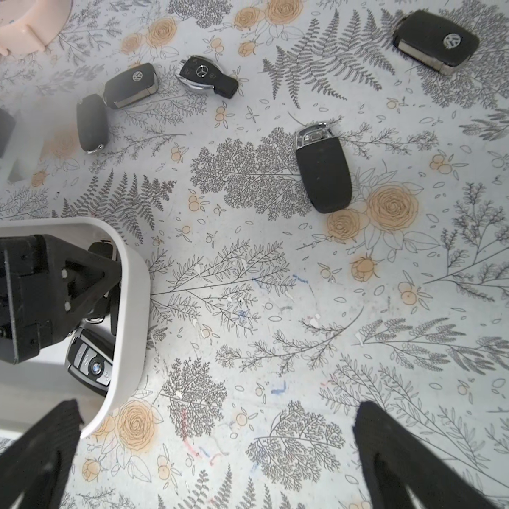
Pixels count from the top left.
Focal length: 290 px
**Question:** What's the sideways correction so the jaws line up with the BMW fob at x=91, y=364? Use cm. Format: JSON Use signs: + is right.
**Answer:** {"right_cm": -11.6}

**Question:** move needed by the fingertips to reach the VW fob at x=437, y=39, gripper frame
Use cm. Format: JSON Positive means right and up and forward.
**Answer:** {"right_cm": 19.1, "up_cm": 13.3, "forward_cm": 24.0}

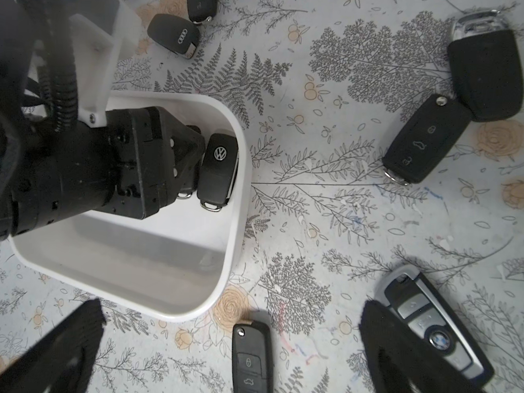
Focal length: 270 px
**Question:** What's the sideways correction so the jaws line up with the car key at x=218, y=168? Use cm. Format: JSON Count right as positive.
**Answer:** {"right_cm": -1.3}

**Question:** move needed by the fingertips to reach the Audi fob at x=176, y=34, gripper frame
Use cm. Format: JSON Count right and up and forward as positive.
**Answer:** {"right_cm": -6.2, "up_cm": 7.4, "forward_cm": 25.3}

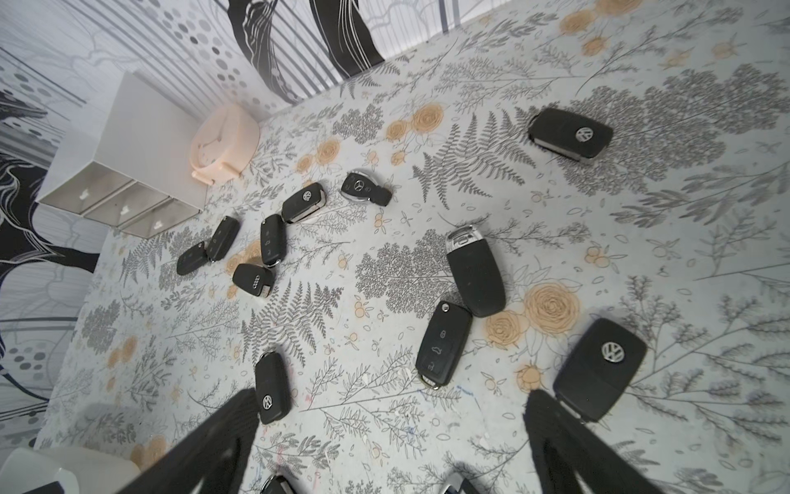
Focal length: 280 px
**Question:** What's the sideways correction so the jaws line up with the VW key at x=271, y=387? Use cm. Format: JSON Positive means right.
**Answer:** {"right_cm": -12.7}

